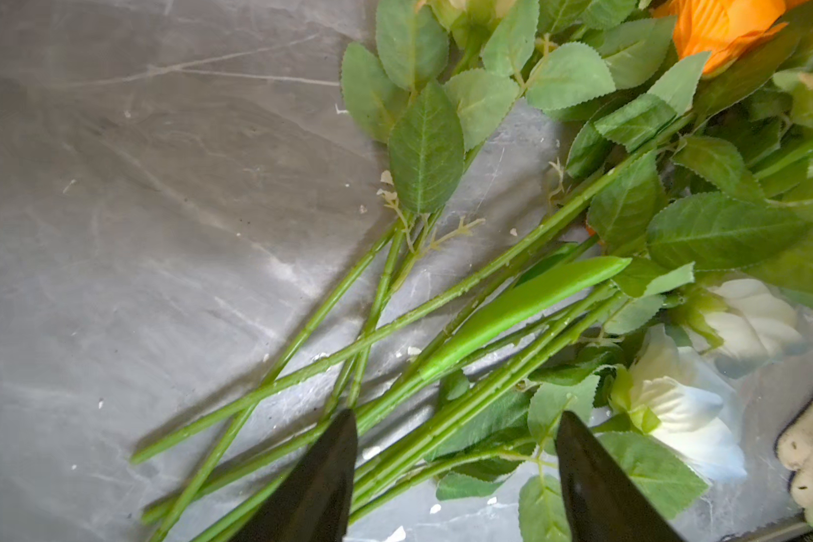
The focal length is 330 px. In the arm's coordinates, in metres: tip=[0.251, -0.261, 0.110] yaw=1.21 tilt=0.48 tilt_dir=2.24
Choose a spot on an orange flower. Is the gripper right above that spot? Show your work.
Orange flower: at (726, 3)
Spot straight below the gripper: (406, 322)
Gap right in the image ≈ 0.162 m
Gap up in the image ≈ 0.160 m
Image right, in the arm's axes = (cos(yaw), sin(yaw)) = (cos(1.21), sin(1.21)) = (0.353, 0.936)
Image up, in the arm's axes = (-sin(yaw), cos(yaw)) = (-0.936, 0.353)
Move = gap right · image right + gap up · image up = 0.162 · (0.353, 0.936) + 0.160 · (-0.936, 0.353) = (-0.093, 0.208) m
Target = tip + move = (0.251, -0.261) + (-0.093, 0.208) = (0.158, -0.053) m
Distance to move = √((-0.093)² + 0.208²) = 0.228 m
Lined up (within 0.02 m)? 0.228 ≥ 0.02, so no
